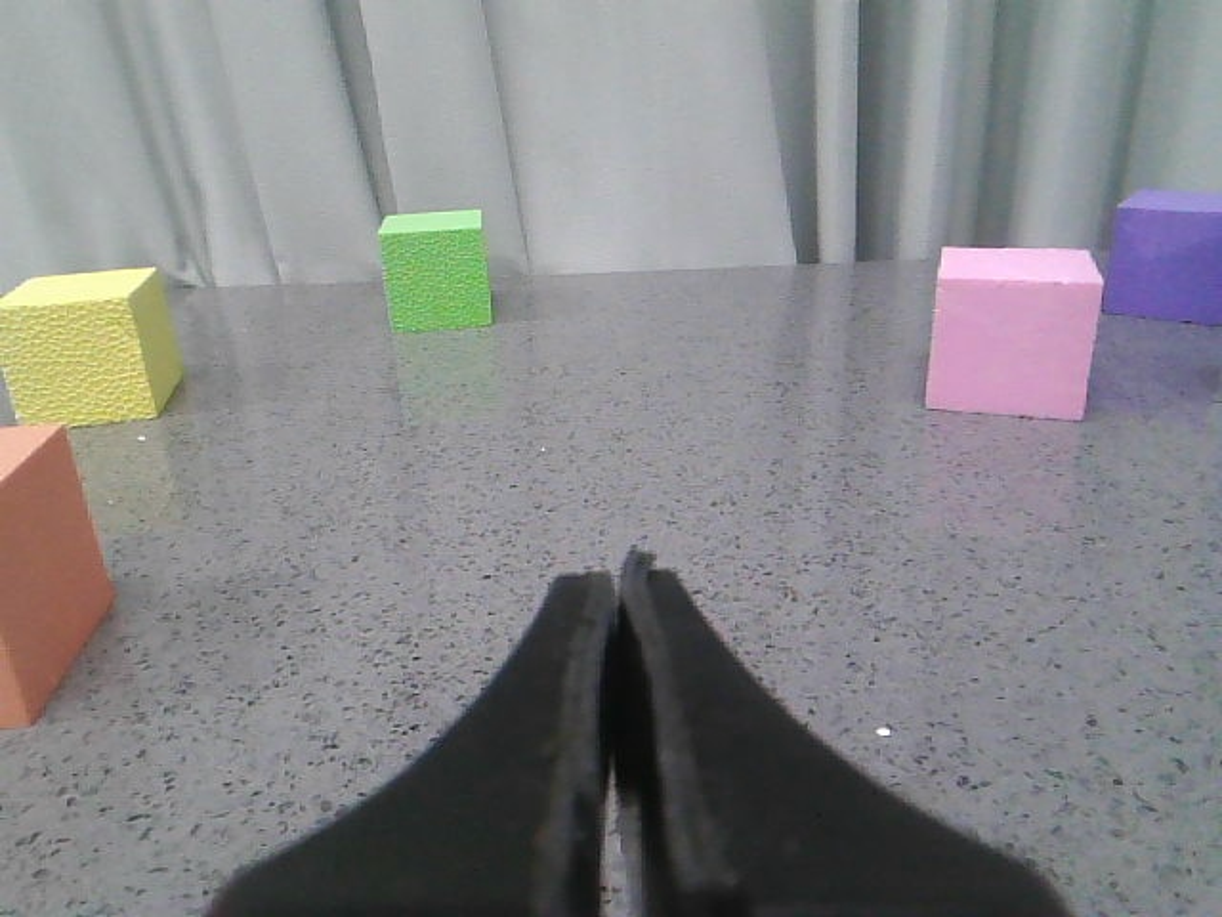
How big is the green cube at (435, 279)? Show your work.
Real span ≈ 7.1 cm
Edge pixels: (429, 213), (440, 329)
Span in the image = sqrt((440 - 429)^2 + (329 - 213)^2) = 117 px
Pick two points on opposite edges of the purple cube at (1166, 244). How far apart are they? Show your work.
Real span ≈ 7.2 cm
Edge pixels: (1162, 317), (1169, 191)
Span in the image = sqrt((1169 - 1162)^2 + (317 - 191)^2) = 126 px
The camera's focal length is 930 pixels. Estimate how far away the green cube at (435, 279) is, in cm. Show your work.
Distance from the camera = focal length * real span / span in the image = 930 * 7.1 / 117 = 56.4 cm
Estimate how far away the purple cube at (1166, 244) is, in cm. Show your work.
Distance from the camera = focal length * real span / span in the image = 930 * 7.2 / 126 = 53.1 cm
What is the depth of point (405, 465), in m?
0.388
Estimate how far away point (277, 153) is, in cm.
66.3
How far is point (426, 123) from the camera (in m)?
0.643
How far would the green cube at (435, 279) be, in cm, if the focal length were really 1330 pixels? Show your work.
Distance from the camera = focal length * real span / span in the image = 1330 * 7.1 / 117 = 80.7 cm
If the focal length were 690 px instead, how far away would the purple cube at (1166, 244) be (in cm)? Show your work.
Distance from the camera = focal length * real span / span in the image = 690 * 7.2 / 126 = 39.4 cm
